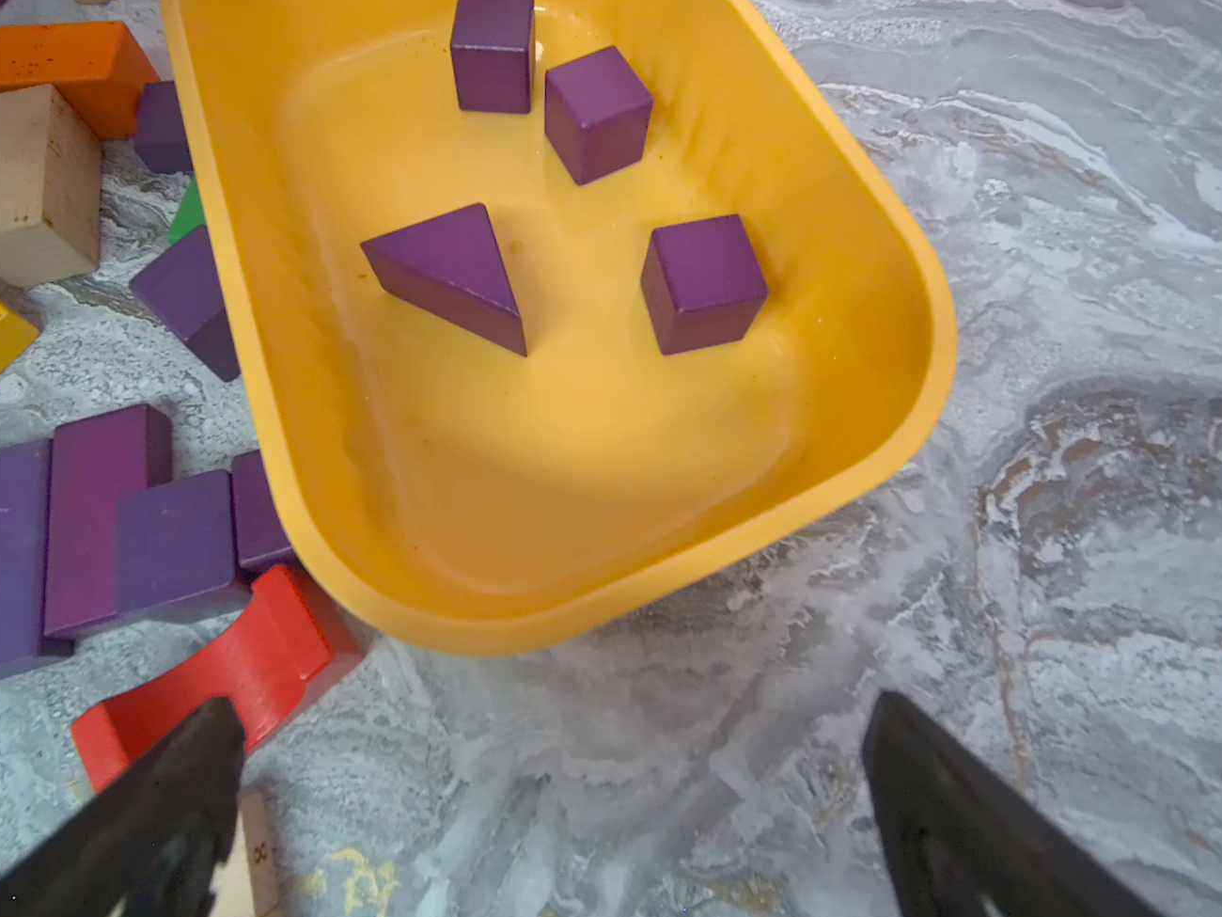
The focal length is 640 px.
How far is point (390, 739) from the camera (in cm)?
17.4
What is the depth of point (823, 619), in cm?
18.5
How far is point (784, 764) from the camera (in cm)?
17.1
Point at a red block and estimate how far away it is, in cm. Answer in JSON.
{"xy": [289, 650], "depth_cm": 15.7}
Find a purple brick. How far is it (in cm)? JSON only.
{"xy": [113, 450], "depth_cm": 19.2}
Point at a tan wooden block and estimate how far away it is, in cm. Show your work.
Pixel: (31, 156)
Endpoints: (23, 287), (29, 88)
Apparent size = sqrt((29 - 23)^2 + (287 - 88)^2) = 199 px
Actual size: about 6.7 cm
Depth = focal length * actual size / apparent size = 640 * 6.7 / 199 = 21.5 cm
